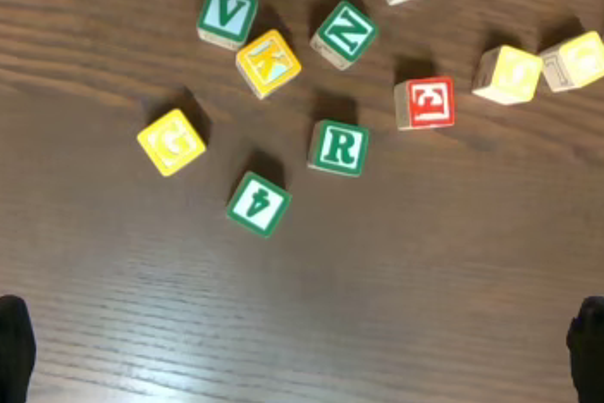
Could you tell me the width of the yellow cube at (x=172, y=142) (cm)? Answer: 2.9
From this photo, how wide is the green block at (x=260, y=202) (cm)? Answer: 3.1
need distance the yellow cube at (x=172, y=142) to the yellow block at (x=585, y=55)
(Unit: cm) Answer: 27.1
Compute the depth of the yellow cube at (x=172, y=142) in camera coordinates. (Unit: cm) Answer: 33.2
